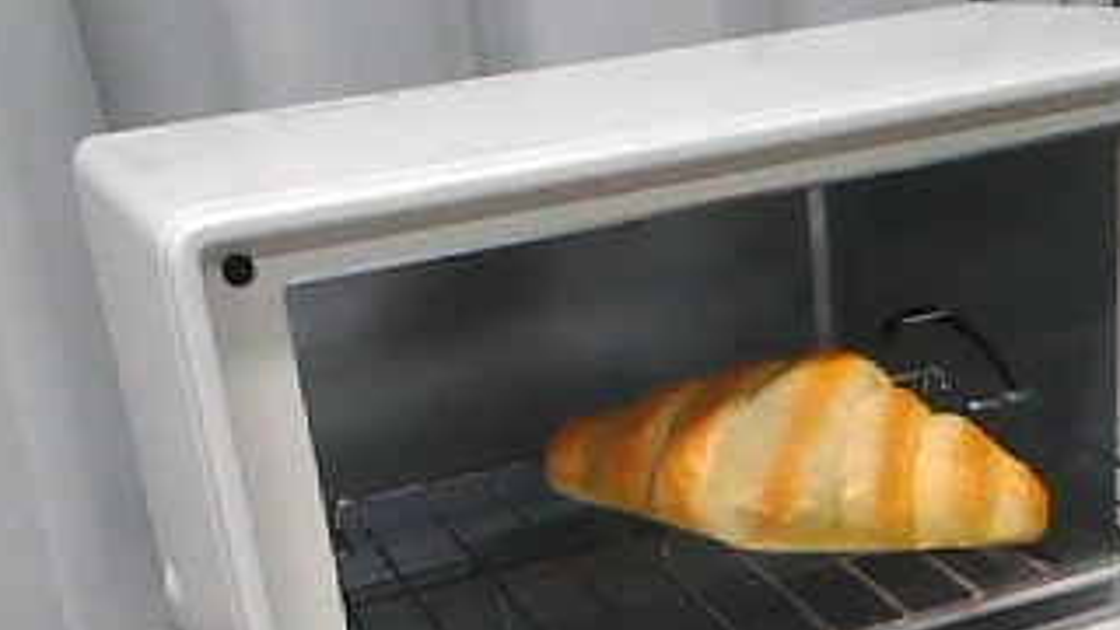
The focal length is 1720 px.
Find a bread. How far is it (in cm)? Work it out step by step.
Position in the image: (771, 456)
Edge pixels: (798, 358), (798, 547)
Size in pixels = 547 - 358 = 189 px
True size ≈ 5.7 cm
Depth = focal length × true size / size in pixels = 1720 × 5.7 / 189 = 51.9 cm
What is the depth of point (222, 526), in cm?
42.4
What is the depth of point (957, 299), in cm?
63.1
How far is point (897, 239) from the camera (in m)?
0.659
